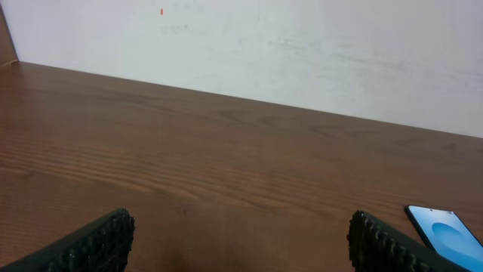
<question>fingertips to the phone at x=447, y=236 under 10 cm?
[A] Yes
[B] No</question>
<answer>B</answer>
